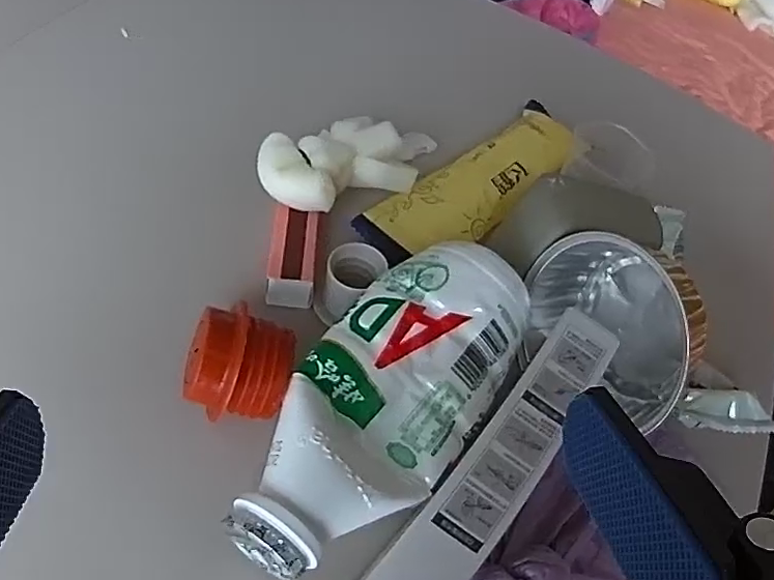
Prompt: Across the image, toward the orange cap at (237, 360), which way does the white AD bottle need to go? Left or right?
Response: left

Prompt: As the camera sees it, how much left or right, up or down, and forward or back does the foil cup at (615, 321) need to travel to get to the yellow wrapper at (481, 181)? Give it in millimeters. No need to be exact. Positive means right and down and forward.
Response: -36, -60, 73

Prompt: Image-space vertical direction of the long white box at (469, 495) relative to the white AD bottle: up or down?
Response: down

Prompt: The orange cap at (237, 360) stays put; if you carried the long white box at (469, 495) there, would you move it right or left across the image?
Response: left

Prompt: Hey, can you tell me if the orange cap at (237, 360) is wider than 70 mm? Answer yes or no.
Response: No.

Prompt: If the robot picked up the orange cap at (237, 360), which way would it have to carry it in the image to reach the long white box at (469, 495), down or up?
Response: down

